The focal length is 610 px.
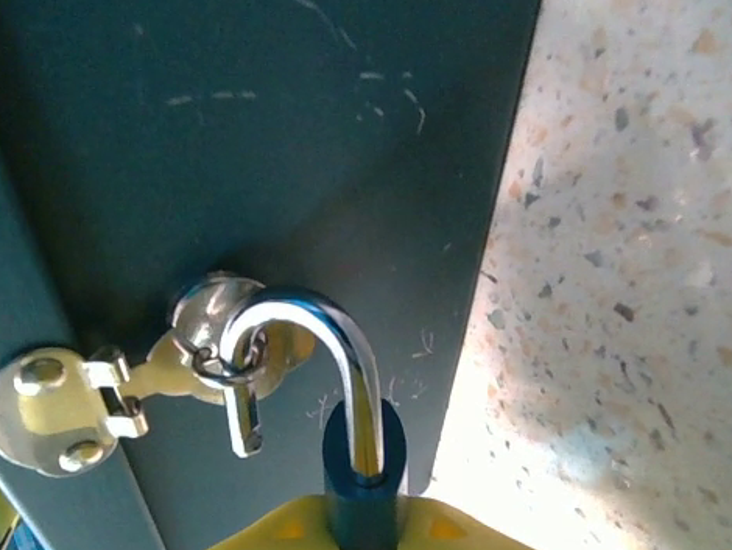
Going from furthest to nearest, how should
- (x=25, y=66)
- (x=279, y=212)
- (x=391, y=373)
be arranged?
(x=391, y=373)
(x=279, y=212)
(x=25, y=66)

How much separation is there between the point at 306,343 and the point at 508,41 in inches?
1.89

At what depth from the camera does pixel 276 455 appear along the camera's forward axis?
0.340 ft

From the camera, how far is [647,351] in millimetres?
72

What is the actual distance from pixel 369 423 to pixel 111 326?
3.3cm

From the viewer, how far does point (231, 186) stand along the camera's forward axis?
0.070m

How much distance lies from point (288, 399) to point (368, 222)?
32 mm

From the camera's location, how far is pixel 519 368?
0.097 metres

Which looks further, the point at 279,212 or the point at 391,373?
the point at 391,373

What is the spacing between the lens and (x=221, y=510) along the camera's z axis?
0.105m

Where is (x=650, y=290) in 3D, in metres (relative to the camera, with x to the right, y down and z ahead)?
(0.032, 0.002, 0.069)

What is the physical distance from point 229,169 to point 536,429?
0.064m

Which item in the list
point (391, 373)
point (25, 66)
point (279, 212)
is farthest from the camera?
point (391, 373)

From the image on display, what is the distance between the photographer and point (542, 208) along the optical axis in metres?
0.082

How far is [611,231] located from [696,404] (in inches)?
0.86

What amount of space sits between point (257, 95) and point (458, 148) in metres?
0.029

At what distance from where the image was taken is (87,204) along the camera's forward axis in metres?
0.063

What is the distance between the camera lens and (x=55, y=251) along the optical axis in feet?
0.207

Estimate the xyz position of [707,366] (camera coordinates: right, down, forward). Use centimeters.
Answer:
(3.7, 1.0, 6.5)

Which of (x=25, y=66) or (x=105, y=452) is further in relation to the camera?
(x=105, y=452)

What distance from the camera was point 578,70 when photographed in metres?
0.071

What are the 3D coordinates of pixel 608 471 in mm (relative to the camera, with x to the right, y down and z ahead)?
(34, 28, 84)
